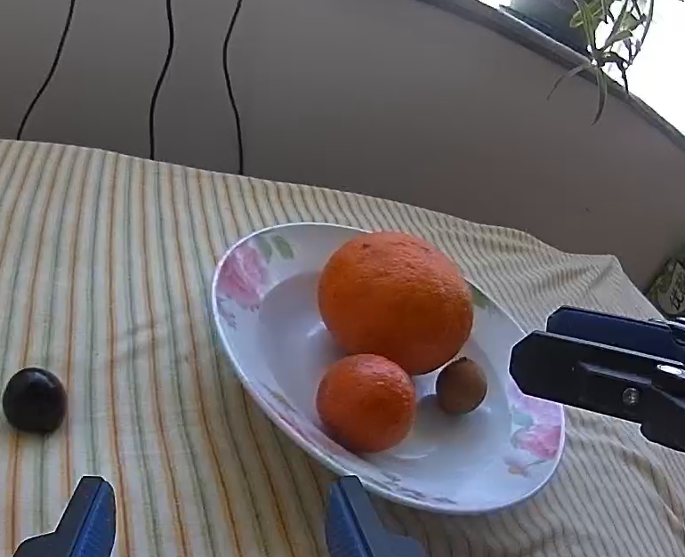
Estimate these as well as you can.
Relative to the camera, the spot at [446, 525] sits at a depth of 20.5 cm.
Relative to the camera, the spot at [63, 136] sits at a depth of 45.8 cm.
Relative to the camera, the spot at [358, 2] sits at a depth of 48.7 cm.
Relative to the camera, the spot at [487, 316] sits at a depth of 30.6 cm.
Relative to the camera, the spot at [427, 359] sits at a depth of 23.8 cm.
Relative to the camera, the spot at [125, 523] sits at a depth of 15.4 cm.
